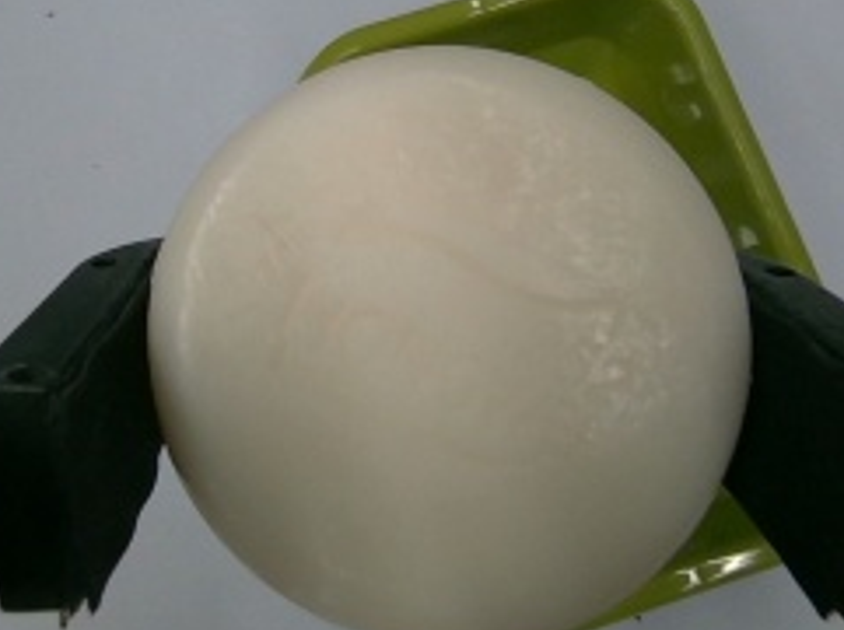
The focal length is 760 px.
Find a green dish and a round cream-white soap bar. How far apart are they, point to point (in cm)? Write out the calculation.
Green dish: at (604, 19), depth ≈ 17.6 cm
Round cream-white soap bar: at (450, 330), depth ≈ 7.2 cm
Gap across the image ≈ 7.6 cm
Depth gap = 17.6 - 7.2 = 10.4 cm
Distance = √(gap across the image² + depth gap²) = √(7.6² + 10.4²) = 12.9 cm
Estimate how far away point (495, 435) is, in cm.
7.1
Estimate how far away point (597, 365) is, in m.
0.071
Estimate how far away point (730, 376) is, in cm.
7.6
